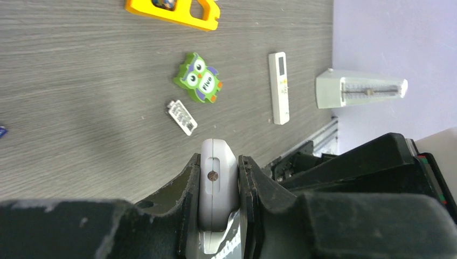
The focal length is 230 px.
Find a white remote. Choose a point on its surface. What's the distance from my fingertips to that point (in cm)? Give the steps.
Where the fingertips would meet: pixel (223, 159), depth ≈ 14.9 cm
White remote: pixel (276, 58), depth ≈ 46.3 cm
Ahead = object depth - fingertip depth = 46.3 - 14.9 = 31.4 cm
Right of the fingertips ≈ 9.9 cm
Down from the fingertips ≈ -16.2 cm
Total distance = sqrt(ahead^2 + right^2 + down^2) = sqrt(31.4^2 + 9.9^2 + (-16.2)^2) = 36.7 cm
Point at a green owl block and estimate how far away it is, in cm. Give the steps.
Location: (195, 79)
Opposite edges: (181, 65), (215, 94)
Size in pixels = sqrt((215 - 181)^2 + (94 - 65)^2) = 45 px
True size ≈ 6.7 cm
Depth = focal length * true size / size in pixels = 230 * 6.7 / 45 = 34.2 cm
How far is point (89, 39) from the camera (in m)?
0.24
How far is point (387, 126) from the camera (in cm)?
69.1
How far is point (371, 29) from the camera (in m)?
0.65
